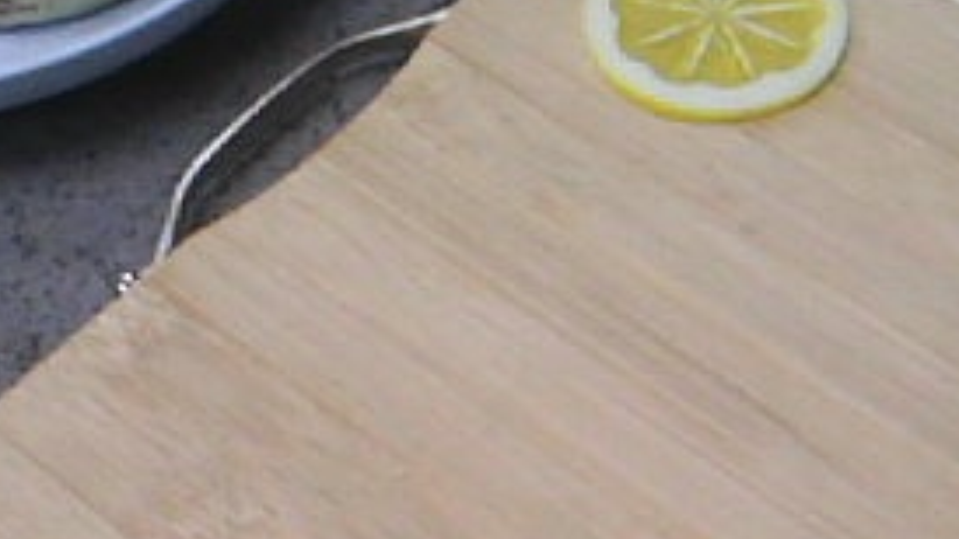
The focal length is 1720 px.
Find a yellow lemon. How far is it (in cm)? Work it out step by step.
Position in the image: (715, 22)
Edge pixels: (582, 22), (845, 22)
Size in the image = 845 − 582 = 263 px
Real size ≈ 5.8 cm
Distance from the camera = focal length × real size / size in the image = 1720 × 5.8 / 263 = 37.9 cm
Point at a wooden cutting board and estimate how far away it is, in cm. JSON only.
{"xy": [575, 453], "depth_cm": 33.4}
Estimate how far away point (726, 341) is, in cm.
34.7
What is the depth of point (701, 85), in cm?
37.5
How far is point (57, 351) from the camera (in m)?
0.348
